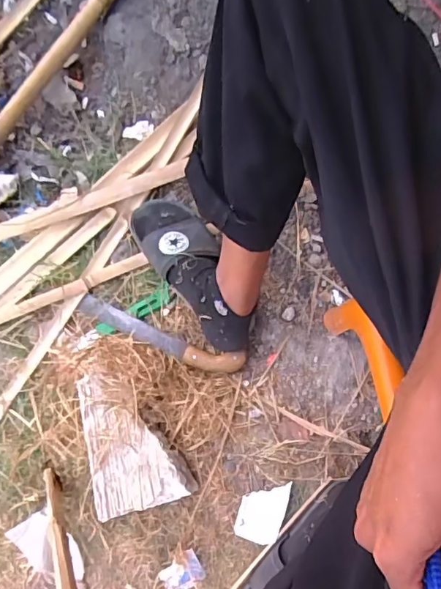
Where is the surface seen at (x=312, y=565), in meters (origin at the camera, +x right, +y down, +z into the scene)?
(0.071, 0.210, 0.348)

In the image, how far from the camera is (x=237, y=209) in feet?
1.870

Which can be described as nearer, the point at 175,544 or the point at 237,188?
the point at 237,188

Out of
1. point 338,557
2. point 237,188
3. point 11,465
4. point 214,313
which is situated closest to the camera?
point 338,557

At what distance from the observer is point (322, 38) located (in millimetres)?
438

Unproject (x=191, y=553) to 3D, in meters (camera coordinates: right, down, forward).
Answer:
(-0.045, 0.387, 0.693)

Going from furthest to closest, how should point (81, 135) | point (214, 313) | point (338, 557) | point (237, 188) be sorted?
1. point (81, 135)
2. point (214, 313)
3. point (237, 188)
4. point (338, 557)

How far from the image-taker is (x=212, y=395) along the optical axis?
0.733 meters

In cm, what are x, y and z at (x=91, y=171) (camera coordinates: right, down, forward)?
(-21.3, -20.2, 89.2)

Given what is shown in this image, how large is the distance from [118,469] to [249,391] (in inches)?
8.81

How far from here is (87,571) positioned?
71.2 centimetres

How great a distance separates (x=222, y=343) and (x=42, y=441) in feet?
1.058

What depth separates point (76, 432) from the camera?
74.3cm

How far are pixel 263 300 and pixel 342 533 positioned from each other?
46.6 centimetres

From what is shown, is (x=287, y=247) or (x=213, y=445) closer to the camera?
(x=213, y=445)

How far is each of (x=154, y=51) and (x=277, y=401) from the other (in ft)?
2.110

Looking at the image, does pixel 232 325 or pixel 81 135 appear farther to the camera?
pixel 81 135

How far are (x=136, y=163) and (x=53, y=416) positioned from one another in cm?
42.1

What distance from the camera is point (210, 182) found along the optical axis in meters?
0.608

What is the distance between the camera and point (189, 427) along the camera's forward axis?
0.721m

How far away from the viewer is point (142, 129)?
2.940 ft

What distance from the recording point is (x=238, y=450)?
725 mm

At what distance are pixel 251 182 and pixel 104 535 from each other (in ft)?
1.803
